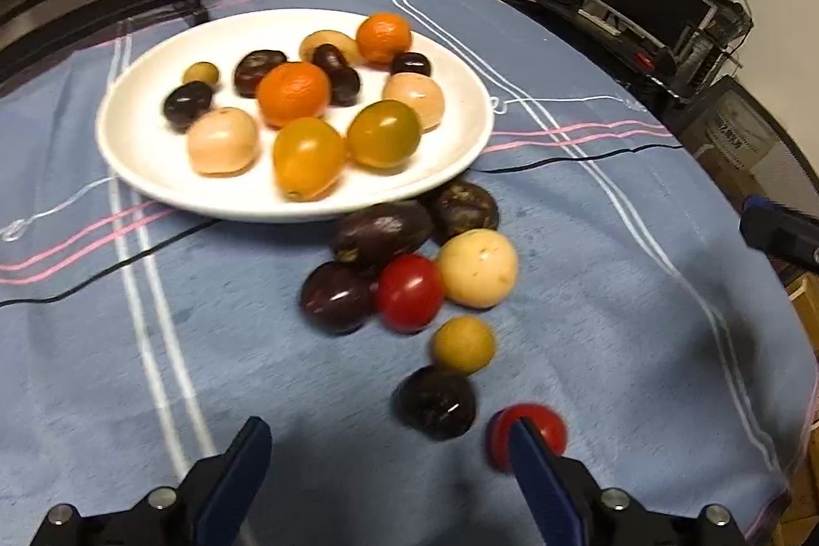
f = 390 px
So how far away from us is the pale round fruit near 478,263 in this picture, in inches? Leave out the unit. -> 6
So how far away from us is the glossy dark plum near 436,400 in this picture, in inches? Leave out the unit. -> 6
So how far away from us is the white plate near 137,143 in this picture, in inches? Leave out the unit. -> 7
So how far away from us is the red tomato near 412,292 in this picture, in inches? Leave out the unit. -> 6
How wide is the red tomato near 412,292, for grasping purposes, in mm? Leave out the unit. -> 29
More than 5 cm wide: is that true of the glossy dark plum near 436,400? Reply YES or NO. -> NO
